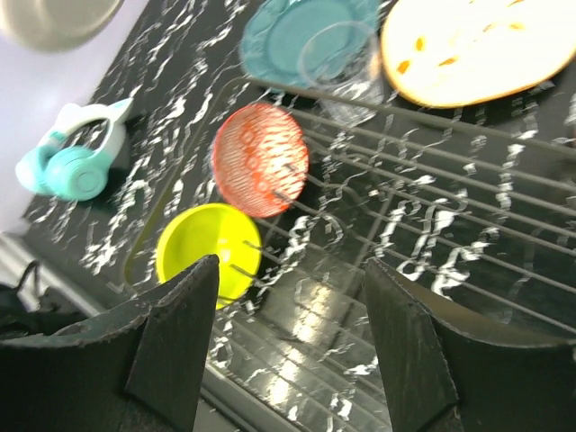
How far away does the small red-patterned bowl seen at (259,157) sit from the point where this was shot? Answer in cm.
Roughly 41.8 cm.

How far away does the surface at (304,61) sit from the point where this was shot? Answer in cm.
Roughly 45.3 cm.

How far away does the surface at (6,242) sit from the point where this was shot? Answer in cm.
Roughly 64.7 cm.

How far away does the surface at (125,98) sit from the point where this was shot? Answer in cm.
Roughly 63.9 cm.

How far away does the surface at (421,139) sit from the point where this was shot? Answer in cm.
Roughly 39.9 cm.

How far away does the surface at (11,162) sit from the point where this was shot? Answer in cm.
Roughly 63.4 cm.

